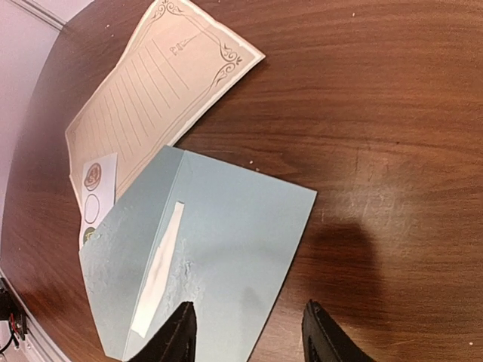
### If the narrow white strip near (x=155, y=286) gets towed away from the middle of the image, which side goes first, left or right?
Left

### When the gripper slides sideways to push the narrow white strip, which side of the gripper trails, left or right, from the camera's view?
Right

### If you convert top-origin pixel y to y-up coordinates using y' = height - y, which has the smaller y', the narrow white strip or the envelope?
The narrow white strip

